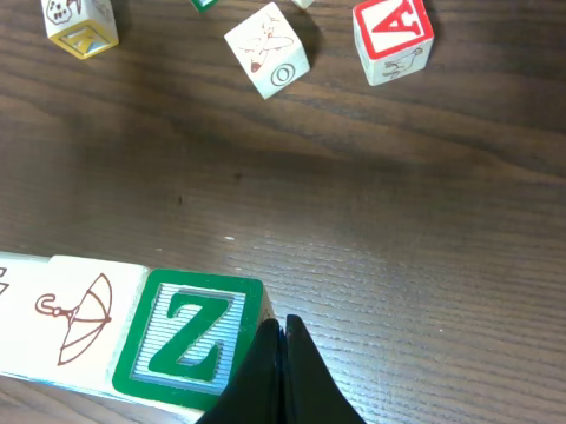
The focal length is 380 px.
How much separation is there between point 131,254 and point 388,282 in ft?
0.482

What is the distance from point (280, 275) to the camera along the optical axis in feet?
0.670

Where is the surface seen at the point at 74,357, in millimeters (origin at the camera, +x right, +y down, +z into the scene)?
(-47, 33, 85)

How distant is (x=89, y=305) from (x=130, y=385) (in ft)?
0.074

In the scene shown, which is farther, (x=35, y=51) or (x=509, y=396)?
(x=35, y=51)

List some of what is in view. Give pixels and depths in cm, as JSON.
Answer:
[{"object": "cube", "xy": [393, 27], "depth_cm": 17.2}]

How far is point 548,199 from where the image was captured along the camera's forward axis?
180mm

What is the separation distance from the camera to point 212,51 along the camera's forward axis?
8.86 inches

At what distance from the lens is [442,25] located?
0.648ft

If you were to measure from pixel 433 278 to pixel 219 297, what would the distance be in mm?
133

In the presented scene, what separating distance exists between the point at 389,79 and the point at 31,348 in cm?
18.7

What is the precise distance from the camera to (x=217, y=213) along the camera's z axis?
0.215 metres

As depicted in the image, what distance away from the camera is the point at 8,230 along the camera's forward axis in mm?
247

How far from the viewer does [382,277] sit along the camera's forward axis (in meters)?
0.193

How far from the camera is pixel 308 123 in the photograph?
20.8cm

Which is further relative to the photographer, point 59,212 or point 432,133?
point 59,212

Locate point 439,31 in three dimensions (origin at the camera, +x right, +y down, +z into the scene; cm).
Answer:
(8.0, -9.3, 19.8)

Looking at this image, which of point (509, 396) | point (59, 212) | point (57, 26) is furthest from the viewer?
point (59, 212)
